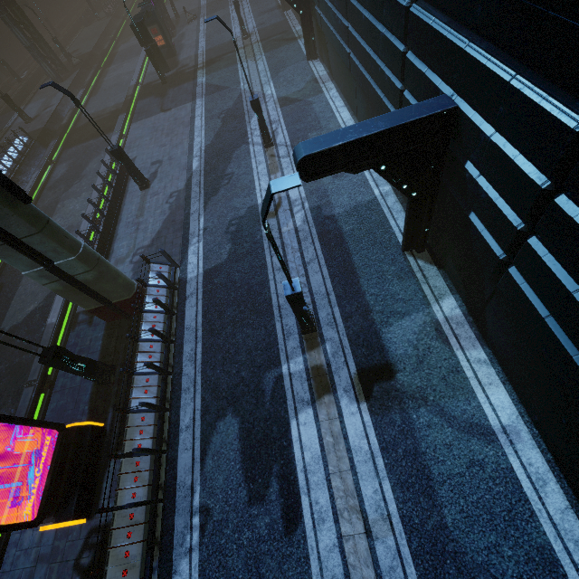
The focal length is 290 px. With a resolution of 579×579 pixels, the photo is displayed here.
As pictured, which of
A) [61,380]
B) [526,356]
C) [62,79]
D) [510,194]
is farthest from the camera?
[62,79]

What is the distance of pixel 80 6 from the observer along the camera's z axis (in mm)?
59125

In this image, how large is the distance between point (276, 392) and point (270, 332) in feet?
6.64

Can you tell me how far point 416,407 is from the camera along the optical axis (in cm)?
776

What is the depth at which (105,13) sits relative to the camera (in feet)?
150

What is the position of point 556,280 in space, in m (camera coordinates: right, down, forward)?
(4.44, -0.16, 4.81)

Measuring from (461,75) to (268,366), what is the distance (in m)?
8.70

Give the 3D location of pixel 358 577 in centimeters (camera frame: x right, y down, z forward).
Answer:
(151, 631, 634)

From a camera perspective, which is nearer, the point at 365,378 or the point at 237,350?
the point at 365,378

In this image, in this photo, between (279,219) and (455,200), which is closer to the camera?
(455,200)

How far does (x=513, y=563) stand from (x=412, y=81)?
37.6 ft

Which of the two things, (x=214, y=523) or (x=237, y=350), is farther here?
(x=237, y=350)

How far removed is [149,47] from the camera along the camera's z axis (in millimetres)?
22672

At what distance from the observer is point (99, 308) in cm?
1105

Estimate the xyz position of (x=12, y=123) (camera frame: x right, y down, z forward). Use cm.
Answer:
(-2826, -1692, 2950)

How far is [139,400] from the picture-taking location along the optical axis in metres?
9.19

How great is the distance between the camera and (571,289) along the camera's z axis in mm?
4602

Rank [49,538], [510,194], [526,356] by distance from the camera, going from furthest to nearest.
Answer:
[49,538], [526,356], [510,194]

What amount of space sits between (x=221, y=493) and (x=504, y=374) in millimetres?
8223

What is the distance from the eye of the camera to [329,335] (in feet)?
30.9

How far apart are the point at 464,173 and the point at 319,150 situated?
3.34 meters

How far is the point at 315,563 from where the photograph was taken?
6.64m

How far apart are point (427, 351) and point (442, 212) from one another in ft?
13.6
